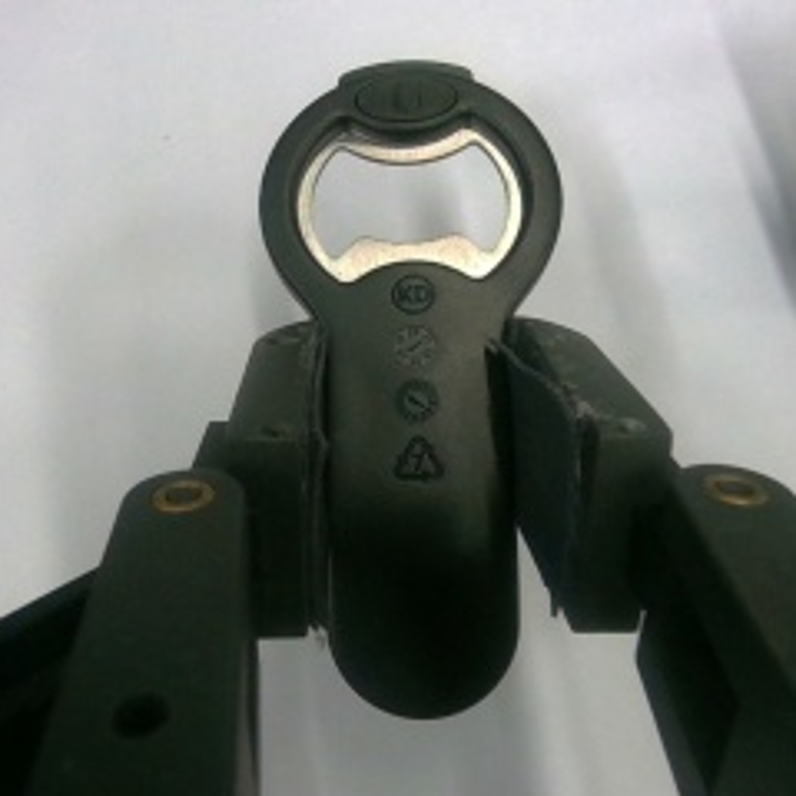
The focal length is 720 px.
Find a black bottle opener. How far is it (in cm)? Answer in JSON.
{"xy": [409, 303], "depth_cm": 9.0}
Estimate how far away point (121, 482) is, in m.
0.146
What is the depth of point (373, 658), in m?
0.083
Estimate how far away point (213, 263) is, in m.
0.157
